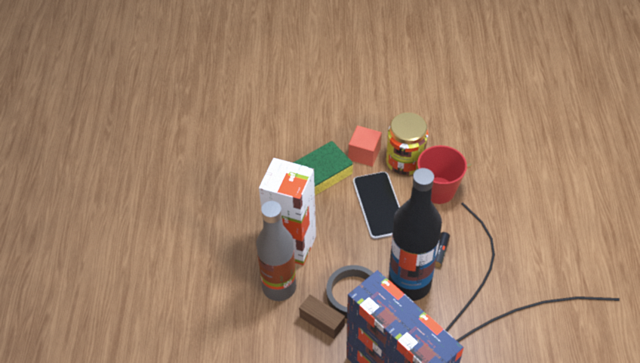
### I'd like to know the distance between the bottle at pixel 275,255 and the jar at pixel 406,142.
0.35 metres

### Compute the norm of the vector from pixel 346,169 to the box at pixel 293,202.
0.27 metres

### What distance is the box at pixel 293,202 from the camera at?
1.38 metres

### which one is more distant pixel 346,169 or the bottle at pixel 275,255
Pixel 346,169

